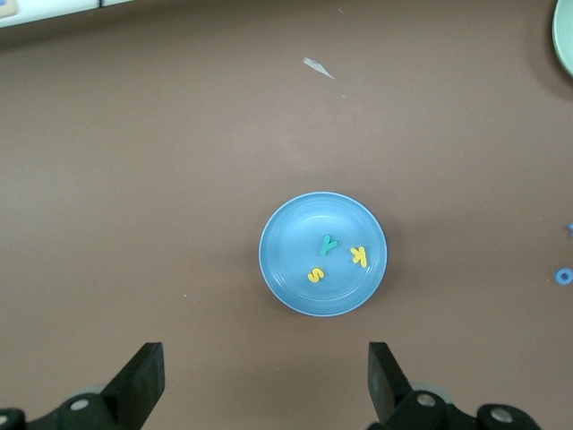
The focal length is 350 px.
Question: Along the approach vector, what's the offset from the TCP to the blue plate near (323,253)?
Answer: approximately 38.6 cm

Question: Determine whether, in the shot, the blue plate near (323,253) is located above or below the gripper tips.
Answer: above

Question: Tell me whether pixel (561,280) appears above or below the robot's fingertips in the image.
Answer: above

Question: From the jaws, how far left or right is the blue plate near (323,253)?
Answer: right 6.4 cm

